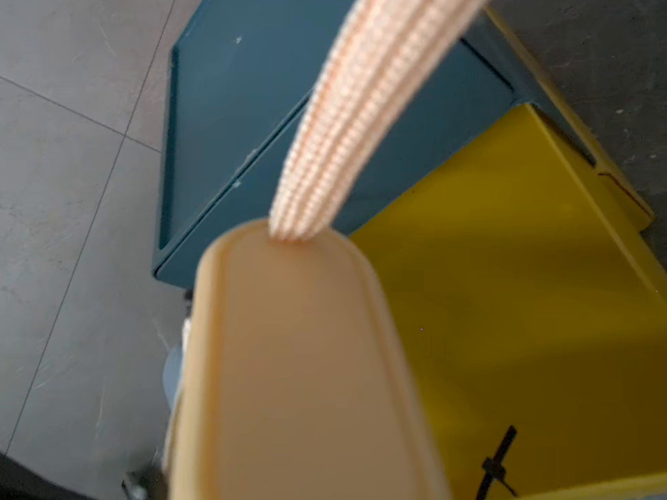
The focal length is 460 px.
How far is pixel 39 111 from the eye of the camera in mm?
549

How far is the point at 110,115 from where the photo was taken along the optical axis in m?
0.606

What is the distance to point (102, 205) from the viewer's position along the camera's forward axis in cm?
61.7

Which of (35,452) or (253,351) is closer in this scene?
(253,351)

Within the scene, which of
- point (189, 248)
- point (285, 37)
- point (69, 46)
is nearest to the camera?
point (285, 37)

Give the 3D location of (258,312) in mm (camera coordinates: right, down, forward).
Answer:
(-14, 10, 82)

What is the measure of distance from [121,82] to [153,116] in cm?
6.3

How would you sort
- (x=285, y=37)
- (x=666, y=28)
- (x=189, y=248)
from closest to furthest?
(x=285, y=37)
(x=189, y=248)
(x=666, y=28)

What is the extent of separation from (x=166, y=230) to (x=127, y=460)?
1.886ft

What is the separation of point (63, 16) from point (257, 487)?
68.0 cm

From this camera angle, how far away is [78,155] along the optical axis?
58.8 cm

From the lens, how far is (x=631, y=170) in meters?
0.312

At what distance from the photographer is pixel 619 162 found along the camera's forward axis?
1.047ft

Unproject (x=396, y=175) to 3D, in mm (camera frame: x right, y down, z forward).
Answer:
(27, -33, 218)

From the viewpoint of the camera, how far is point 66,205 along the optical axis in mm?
587

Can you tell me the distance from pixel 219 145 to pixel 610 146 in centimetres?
25.5

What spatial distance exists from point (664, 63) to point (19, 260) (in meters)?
0.678

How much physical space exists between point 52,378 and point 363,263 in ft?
2.185

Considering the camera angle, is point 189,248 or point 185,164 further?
point 185,164

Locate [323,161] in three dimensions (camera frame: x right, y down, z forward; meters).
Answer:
(-0.002, -0.015, 0.080)

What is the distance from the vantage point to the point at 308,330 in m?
0.082

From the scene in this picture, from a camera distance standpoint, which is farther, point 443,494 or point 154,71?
point 154,71

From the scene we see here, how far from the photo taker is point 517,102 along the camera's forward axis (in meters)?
0.197
